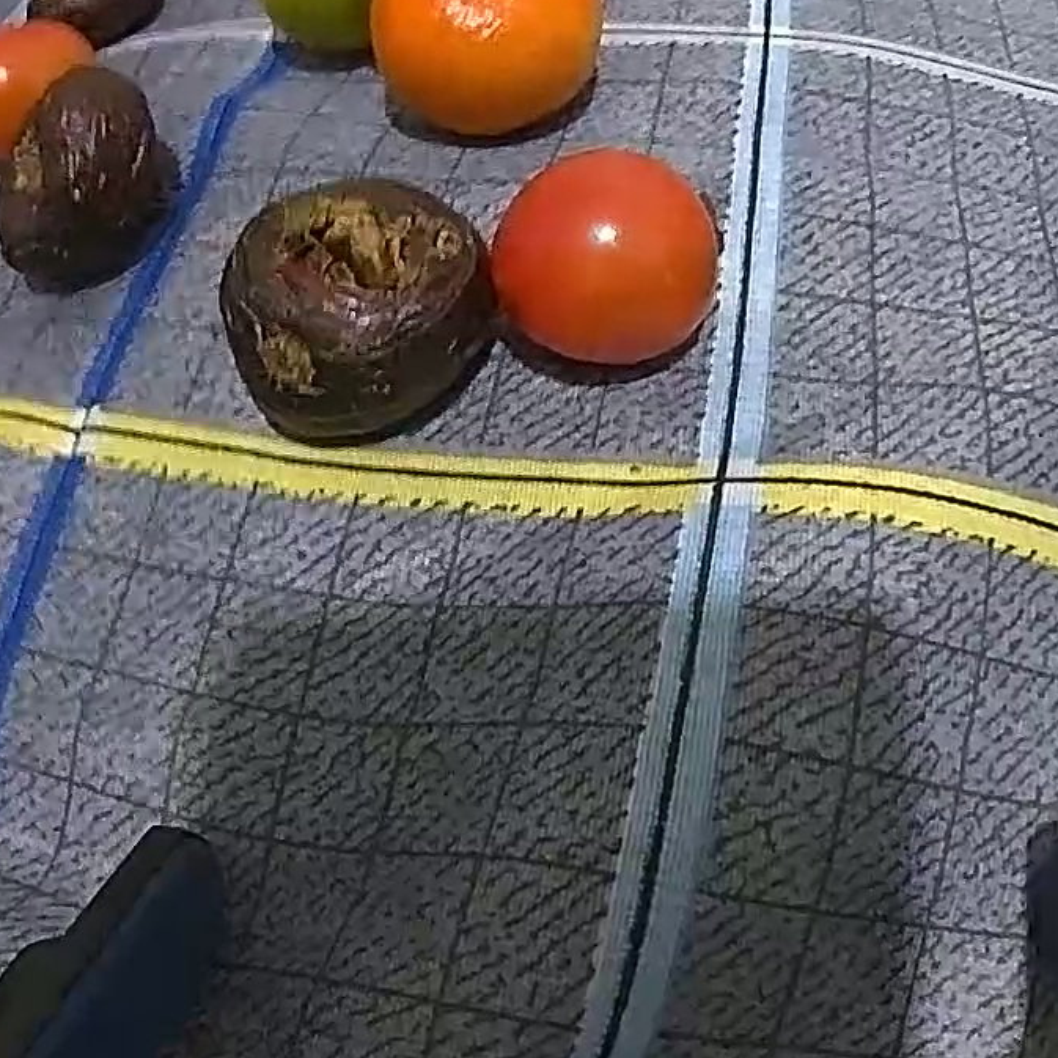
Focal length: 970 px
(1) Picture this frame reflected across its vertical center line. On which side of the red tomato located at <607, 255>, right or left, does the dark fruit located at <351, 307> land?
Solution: right
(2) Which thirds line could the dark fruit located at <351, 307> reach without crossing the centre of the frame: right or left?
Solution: left
